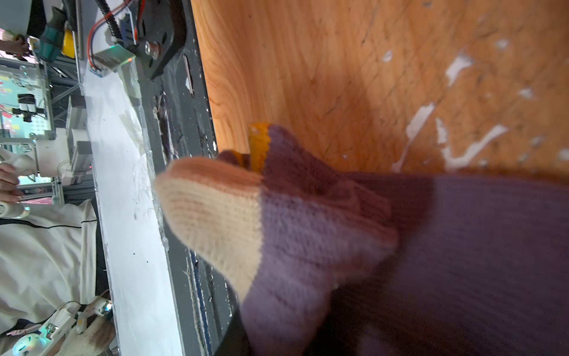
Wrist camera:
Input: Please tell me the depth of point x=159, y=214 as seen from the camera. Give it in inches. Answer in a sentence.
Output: From the lens, point x=159, y=214 is about 8.6 in away.
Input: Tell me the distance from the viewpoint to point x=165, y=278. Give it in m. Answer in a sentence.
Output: The camera is separated from point x=165, y=278 by 0.223 m.
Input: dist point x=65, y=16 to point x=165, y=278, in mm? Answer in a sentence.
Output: The vector from point x=65, y=16 to point x=165, y=278 has a length of 595 mm.
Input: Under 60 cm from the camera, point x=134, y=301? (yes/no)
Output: yes
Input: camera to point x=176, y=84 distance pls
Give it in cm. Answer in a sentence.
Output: The camera is separated from point x=176, y=84 by 17.2 cm.
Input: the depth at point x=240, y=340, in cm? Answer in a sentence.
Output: Point x=240, y=340 appears at a camera distance of 6.1 cm.
